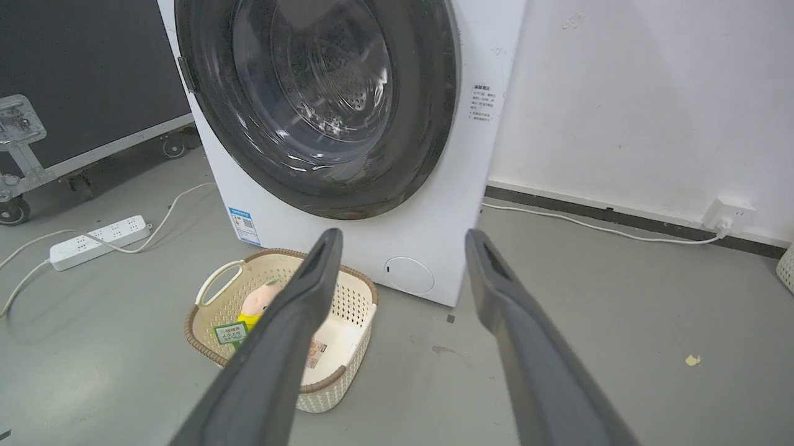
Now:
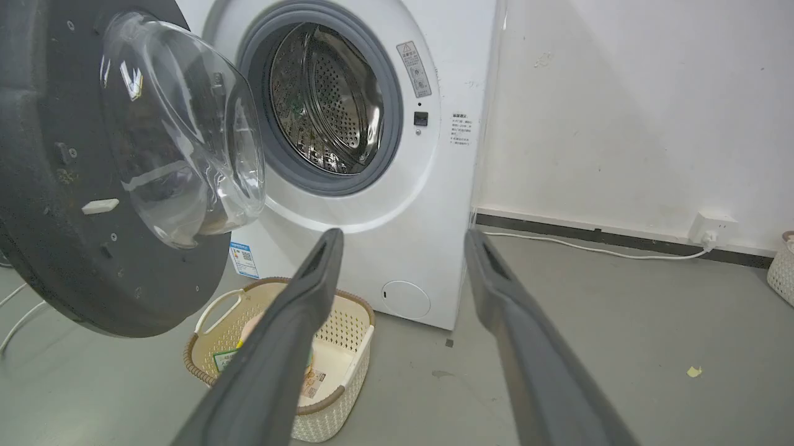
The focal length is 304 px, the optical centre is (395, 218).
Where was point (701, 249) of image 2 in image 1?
[713, 235]
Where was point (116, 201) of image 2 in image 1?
moved
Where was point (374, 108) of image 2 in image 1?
[382, 67]
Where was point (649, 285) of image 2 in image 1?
[655, 269]
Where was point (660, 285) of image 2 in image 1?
[667, 270]
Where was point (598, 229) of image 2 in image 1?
[610, 208]
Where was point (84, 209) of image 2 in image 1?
moved
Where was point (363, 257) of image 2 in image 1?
[367, 232]
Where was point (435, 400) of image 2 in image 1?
[434, 375]
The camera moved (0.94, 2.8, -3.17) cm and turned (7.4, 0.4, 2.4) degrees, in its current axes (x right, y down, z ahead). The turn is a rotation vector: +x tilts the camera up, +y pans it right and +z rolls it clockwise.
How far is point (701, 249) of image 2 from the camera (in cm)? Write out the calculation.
Match in image 1: (713, 235)
Lens distortion: too large to triangulate
Depth by eye ~ 90.5 cm
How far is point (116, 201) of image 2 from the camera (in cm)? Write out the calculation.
Match in image 1: it moved, so can't triangulate
Depth by eye ~ 27.6 cm
